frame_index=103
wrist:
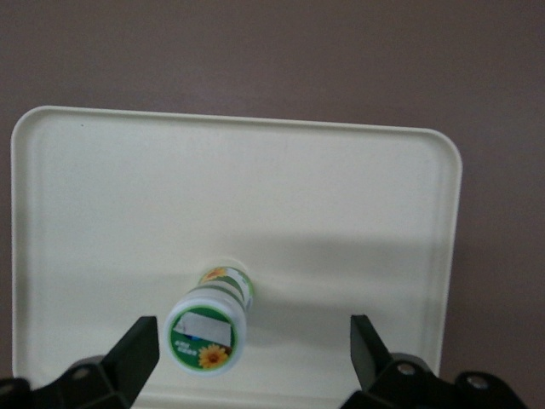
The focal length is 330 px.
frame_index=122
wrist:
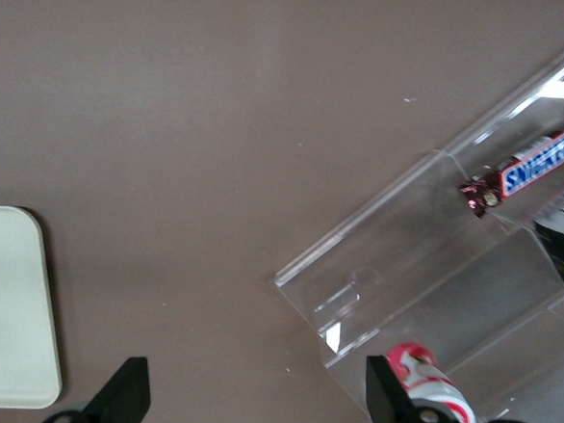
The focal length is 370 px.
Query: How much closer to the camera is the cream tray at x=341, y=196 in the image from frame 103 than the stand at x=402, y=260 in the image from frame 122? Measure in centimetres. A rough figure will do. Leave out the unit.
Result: 15
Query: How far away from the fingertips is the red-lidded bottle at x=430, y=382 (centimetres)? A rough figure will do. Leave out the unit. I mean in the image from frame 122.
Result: 20
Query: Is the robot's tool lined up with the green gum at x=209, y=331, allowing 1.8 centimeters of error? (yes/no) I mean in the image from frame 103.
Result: No
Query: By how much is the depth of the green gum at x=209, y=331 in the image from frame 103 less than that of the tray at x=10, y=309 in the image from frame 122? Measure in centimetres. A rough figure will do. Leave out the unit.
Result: 26
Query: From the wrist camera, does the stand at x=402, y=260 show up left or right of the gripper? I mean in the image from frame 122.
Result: right
